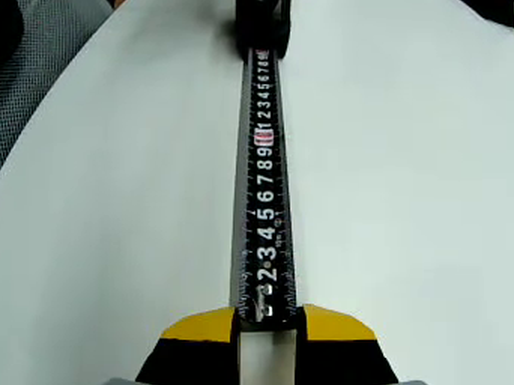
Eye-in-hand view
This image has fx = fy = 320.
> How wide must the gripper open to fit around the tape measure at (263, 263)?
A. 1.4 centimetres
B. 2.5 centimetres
B
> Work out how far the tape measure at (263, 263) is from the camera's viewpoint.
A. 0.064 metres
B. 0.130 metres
B
